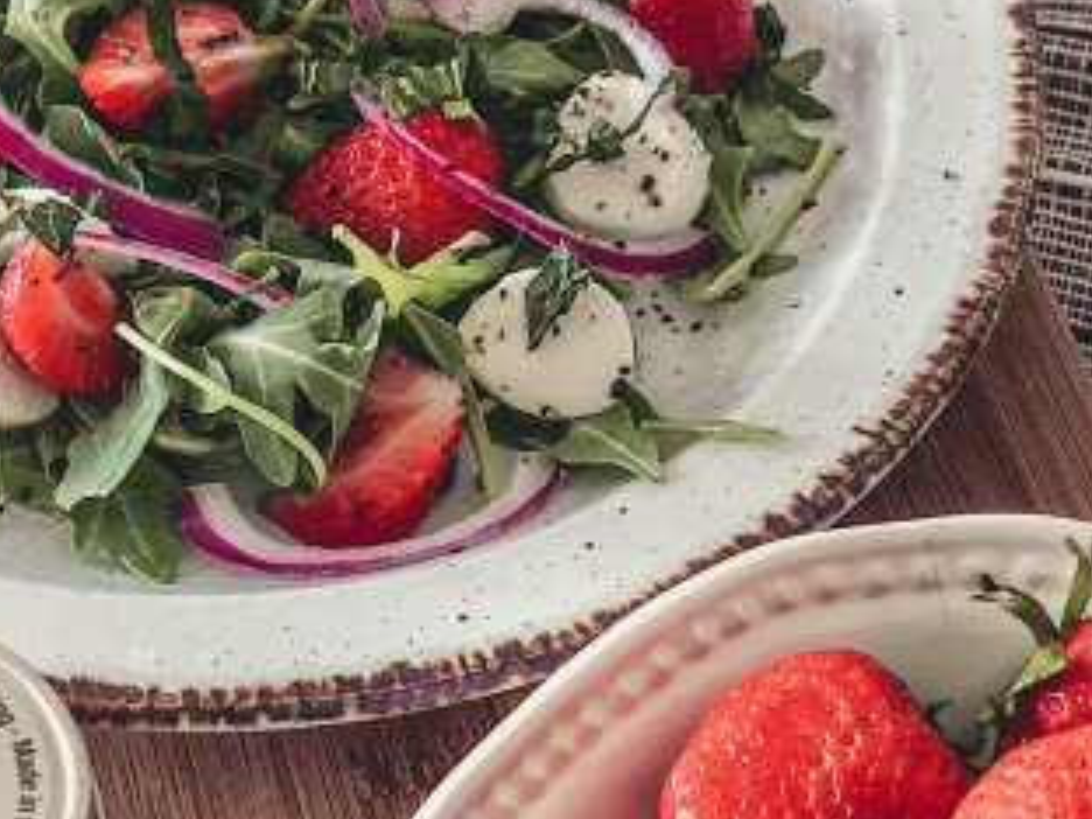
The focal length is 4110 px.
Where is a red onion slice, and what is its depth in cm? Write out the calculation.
Location: (313, 561)
Opposite edges: (194, 544), (547, 502)
Apparent size = sqrt((547 - 194)**2 + (544 - 502)**2) = 355 px
Actual size ~ 6.0 cm
Depth = focal length * actual size / apparent size = 4110 * 6.0 / 355 = 69.5 cm
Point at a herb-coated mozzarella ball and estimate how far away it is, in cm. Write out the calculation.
Location: (558, 355)
Opposite edges: (460, 334), (635, 365)
Apparent size = sqrt((635 - 460)**2 + (365 - 334)**2) = 178 px
Actual size ~ 3.1 cm
Depth = focal length * actual size / apparent size = 4110 * 3.1 / 178 = 71.6 cm
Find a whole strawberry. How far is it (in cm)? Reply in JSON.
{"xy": [810, 789], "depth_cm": 55.7}
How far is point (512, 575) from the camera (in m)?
0.663
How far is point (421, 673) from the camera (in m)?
0.644
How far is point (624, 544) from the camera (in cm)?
66.9
